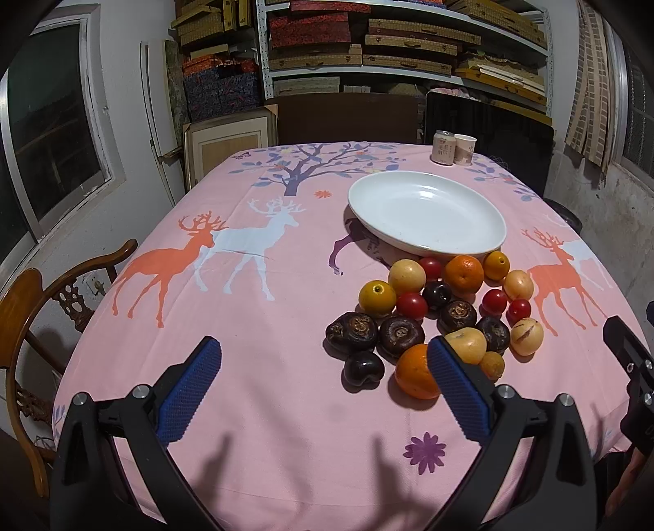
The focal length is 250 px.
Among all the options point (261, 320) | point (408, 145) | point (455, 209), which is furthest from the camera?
point (408, 145)

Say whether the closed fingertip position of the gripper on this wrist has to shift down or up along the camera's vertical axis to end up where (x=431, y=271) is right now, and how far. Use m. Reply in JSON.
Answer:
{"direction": "up", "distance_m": 0.033}

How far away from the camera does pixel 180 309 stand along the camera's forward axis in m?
0.25

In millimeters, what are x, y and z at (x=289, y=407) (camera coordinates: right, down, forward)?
(-27, 110, 178)

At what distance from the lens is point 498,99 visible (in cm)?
104.9

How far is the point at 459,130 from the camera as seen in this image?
114.1 centimetres

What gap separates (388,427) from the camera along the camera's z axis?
161 millimetres

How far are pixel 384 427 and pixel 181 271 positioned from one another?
29.7 centimetres

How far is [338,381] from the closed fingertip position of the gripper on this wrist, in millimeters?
89

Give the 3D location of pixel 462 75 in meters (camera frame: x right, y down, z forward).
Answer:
(0.827, -1.152, 0.980)

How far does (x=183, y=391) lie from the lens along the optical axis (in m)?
0.07

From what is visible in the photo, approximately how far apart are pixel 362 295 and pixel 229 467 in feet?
0.63

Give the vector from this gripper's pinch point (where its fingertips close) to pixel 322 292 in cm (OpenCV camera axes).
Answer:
(0.0, -0.9, 14.5)

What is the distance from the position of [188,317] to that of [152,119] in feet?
5.01

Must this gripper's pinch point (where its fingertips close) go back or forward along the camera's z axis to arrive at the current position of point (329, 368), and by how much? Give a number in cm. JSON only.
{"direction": "forward", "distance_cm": 7.6}

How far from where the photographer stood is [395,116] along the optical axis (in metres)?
1.23

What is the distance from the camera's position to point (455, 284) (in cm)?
24.3

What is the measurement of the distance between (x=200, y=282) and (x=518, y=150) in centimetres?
182.1

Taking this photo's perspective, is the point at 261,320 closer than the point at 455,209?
Yes

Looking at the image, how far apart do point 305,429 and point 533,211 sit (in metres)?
0.59

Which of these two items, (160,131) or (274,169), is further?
(160,131)

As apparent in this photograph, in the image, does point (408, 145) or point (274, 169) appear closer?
point (274, 169)

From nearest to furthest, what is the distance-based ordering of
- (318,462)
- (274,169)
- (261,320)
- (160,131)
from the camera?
(318,462) → (261,320) → (274,169) → (160,131)

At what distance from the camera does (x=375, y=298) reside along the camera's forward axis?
0.23 metres

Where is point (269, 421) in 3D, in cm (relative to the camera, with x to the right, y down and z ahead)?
(-4.2, 11.9, 16.8)

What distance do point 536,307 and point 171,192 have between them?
1814 millimetres

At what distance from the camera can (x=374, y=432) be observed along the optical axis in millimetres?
159
